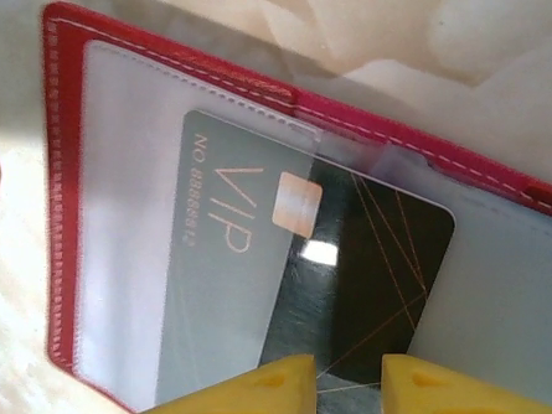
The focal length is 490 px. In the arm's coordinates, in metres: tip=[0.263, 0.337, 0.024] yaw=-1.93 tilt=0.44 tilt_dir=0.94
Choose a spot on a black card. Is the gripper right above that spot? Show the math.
Black card: pixel (371, 263)
Spot straight below the gripper: (354, 370)
Gap right in the image ≈ 0.003 m
Gap up in the image ≈ 0.024 m
Image right, in the arm's axes = (cos(yaw), sin(yaw)) = (cos(-1.93), sin(-1.93)) = (-0.352, -0.936)
Image up, in the arm's axes = (-sin(yaw), cos(yaw)) = (0.936, -0.352)
Move = gap right × image right + gap up × image up = 0.003 × (-0.352, -0.936) + 0.024 × (0.936, -0.352) = (0.021, -0.011) m
Goal = tip + move = (0.263, 0.337) + (0.021, -0.011) = (0.284, 0.326) m
Distance to move = √(0.021² + (-0.011)²) = 0.024 m
Lined up (within 0.02 m)? 0.024 ≥ 0.02, so no
